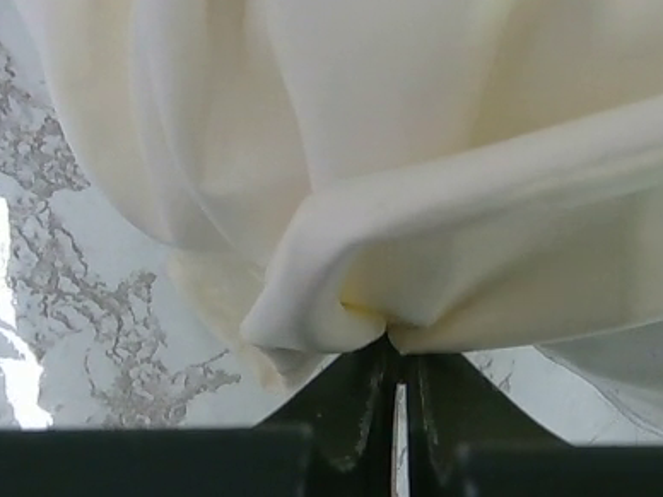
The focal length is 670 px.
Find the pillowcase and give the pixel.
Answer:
(537,74)

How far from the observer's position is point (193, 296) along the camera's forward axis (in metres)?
0.173

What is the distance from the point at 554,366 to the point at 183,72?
0.467 feet

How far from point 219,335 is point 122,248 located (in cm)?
3.3

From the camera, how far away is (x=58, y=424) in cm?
17.2

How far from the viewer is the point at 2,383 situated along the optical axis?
167 millimetres

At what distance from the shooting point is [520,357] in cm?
20.2

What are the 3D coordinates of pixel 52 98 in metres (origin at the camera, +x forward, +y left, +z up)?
(0.158, 0.063, 0.034)

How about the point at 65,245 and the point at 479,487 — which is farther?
the point at 65,245

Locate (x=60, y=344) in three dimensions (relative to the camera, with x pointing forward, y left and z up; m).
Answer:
(0.169, 0.064, -0.023)

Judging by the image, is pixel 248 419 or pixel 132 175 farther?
pixel 248 419

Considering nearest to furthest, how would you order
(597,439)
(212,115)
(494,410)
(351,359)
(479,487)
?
1. (479,487)
2. (494,410)
3. (351,359)
4. (212,115)
5. (597,439)

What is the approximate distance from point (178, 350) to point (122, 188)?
0.046 m

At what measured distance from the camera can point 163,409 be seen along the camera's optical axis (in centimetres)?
17.7

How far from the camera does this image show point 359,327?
0.352 ft

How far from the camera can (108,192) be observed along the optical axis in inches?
6.10

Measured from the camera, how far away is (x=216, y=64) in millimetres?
128
